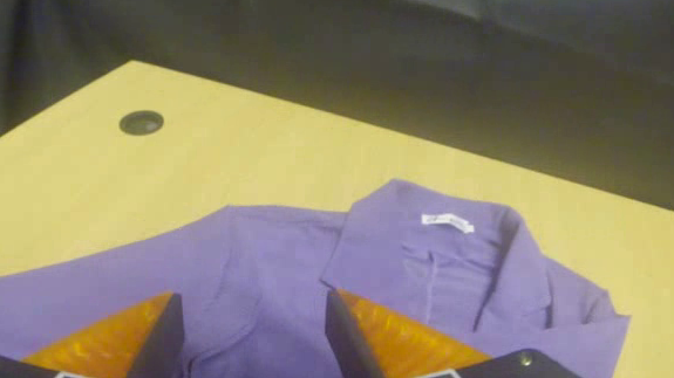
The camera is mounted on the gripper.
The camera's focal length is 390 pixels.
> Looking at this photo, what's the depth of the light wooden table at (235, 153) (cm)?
39 centimeters
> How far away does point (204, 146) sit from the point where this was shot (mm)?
385 millimeters
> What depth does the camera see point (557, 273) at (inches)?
12 inches
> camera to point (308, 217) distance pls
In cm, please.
31 centimeters
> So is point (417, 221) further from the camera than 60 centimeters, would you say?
no
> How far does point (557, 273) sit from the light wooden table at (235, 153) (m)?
0.35 meters
